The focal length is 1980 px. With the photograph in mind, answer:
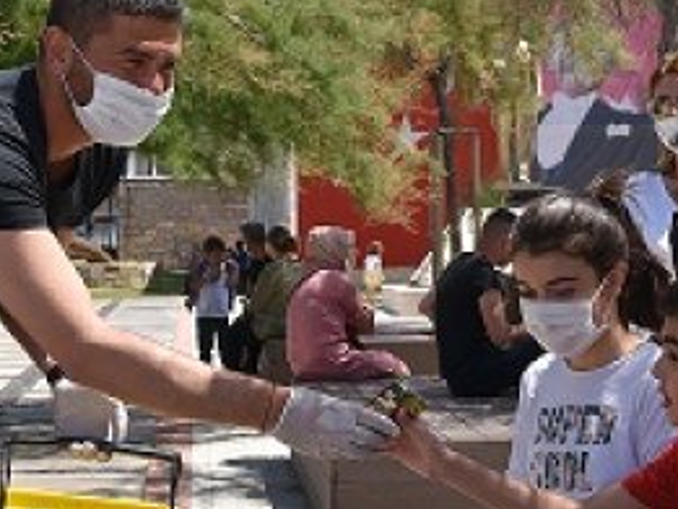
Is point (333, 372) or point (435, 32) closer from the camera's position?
point (333, 372)

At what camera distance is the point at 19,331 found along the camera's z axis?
11.9 feet

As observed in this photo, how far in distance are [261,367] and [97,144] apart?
1050 cm

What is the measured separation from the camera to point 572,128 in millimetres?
31559

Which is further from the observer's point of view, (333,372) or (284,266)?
(284,266)

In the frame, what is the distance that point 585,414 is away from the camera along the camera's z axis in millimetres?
3824

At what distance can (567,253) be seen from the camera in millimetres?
4118

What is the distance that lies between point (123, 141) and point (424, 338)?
34.0 ft

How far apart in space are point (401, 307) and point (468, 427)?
23.0 meters

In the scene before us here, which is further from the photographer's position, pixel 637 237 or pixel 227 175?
pixel 227 175

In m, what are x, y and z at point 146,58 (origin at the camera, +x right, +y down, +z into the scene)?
(-0.33, -0.34, 3.44)

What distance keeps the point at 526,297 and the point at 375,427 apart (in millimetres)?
991

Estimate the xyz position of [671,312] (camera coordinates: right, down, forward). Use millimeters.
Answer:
(464, 81, 2757)

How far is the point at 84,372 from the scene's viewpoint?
3222 millimetres

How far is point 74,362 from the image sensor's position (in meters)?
3.23

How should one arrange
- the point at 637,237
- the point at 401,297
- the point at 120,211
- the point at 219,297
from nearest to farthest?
1. the point at 637,237
2. the point at 219,297
3. the point at 401,297
4. the point at 120,211

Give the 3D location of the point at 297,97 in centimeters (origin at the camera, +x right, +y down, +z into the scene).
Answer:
(-26, -99, 1259)

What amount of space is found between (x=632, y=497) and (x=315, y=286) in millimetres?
6919

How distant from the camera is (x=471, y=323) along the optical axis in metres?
9.26

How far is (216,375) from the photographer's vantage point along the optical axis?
10.7 feet

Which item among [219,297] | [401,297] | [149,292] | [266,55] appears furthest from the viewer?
[149,292]

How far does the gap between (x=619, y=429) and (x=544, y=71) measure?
23580mm

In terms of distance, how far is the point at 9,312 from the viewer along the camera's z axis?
11.1 ft
